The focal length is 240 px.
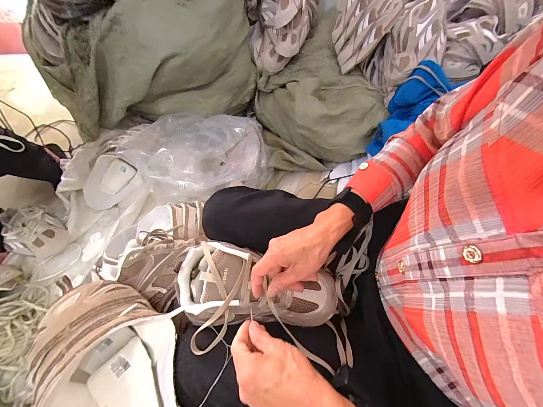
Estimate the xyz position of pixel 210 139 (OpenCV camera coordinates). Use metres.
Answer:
(-0.208, -0.220, 0.818)

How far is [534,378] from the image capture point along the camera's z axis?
5.08 inches

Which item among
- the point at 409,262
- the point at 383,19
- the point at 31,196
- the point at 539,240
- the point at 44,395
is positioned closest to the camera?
the point at 539,240

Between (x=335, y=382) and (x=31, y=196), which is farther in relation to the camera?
(x=31, y=196)

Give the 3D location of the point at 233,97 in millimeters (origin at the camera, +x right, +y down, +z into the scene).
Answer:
(-137, -382, 858)

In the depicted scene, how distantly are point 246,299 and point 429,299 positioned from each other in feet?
0.715

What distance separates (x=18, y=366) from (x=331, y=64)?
1337 millimetres

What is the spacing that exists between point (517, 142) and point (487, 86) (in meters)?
0.110

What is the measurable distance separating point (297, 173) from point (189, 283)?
0.615 meters

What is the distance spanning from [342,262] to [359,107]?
1.855ft

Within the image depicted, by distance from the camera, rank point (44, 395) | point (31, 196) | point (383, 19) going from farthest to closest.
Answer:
1. point (31, 196)
2. point (383, 19)
3. point (44, 395)

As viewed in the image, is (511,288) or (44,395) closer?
(511,288)

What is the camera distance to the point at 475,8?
0.765 meters

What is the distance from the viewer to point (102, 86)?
0.743 metres

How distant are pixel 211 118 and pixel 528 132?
81.0 cm

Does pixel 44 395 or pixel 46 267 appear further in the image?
pixel 46 267

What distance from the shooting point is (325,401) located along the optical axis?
0.740 ft

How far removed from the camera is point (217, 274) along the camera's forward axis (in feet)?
1.082

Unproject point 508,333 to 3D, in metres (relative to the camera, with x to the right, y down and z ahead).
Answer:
(0.143, 0.079, 0.144)

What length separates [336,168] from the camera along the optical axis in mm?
894

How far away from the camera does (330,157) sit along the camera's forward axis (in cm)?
83.7

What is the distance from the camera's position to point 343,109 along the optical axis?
74.5 centimetres

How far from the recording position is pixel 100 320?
0.323 meters
